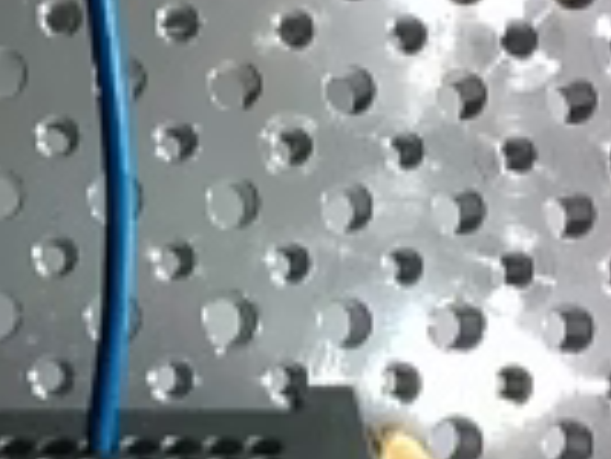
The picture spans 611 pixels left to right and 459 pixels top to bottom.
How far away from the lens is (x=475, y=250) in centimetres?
24.7

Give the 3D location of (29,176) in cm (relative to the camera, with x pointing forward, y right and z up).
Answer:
(22.5, -4.5, 0.9)

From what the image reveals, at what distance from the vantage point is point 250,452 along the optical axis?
0.123 meters

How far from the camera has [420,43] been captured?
248 mm

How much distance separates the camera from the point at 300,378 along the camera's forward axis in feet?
0.779

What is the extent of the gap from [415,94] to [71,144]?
0.199 feet

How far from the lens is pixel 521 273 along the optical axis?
24.9cm

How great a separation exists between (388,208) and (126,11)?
0.184 ft

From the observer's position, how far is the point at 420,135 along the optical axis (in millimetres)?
245

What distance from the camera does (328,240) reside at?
239mm

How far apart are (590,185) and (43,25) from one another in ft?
0.327

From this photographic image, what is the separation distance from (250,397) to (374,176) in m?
0.044

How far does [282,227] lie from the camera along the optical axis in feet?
0.777

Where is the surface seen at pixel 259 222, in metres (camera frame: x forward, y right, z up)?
(0.236, -0.008, 0.001)

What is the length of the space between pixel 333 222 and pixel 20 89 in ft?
0.192

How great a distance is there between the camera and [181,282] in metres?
0.231

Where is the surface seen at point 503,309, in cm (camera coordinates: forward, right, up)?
(24.7, 3.4, -1.4)
